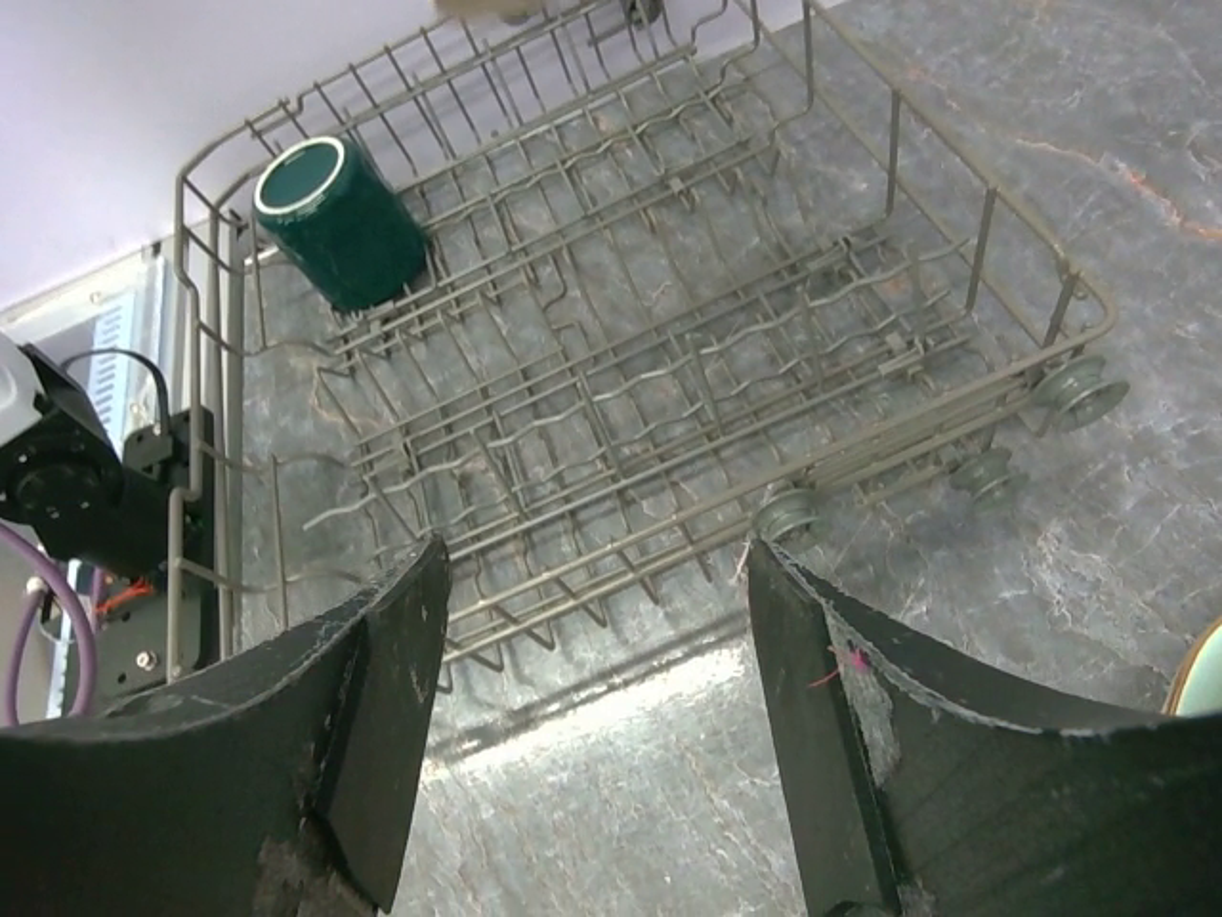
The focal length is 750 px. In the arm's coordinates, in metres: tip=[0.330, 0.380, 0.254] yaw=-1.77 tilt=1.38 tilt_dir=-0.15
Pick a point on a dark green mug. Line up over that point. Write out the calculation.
Dark green mug: at (340, 226)
Where the gripper would land: (722, 744)
Error right in the picture: about -0.216 m
Error up in the picture: about 0.318 m
Picture right, in the arm's axes = (cos(yaw), sin(yaw)) = (cos(-1.77), sin(-1.77)) = (-0.198, -0.980)
Picture up, in the arm's axes = (-sin(yaw), cos(yaw)) = (0.980, -0.198)
Move = error right * picture right + error up * picture up = -0.216 * (-0.198, -0.980) + 0.318 * (0.980, -0.198) = (0.354, 0.149) m
New position = tip + move = (0.330, 0.380) + (0.354, 0.149) = (0.684, 0.529) m
Distance to move = sqrt(0.354^2 + 0.149^2) = 0.384 m
Already lined up (within 0.02 m)? 0.384 >= 0.02, so no
